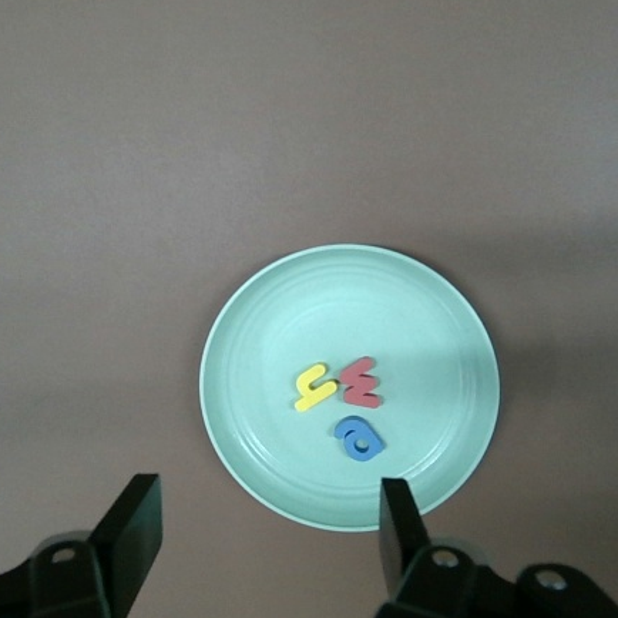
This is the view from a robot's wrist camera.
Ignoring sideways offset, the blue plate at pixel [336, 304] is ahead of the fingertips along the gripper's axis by 22 cm.
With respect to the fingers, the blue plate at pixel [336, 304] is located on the right.
